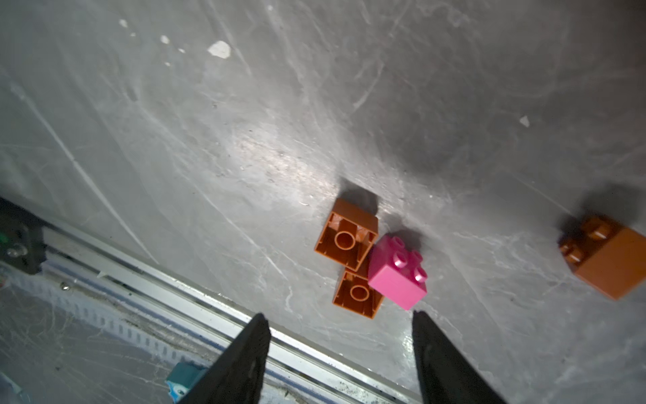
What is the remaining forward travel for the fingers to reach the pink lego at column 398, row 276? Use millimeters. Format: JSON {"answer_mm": 40}
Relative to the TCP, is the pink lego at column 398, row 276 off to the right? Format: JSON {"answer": true}
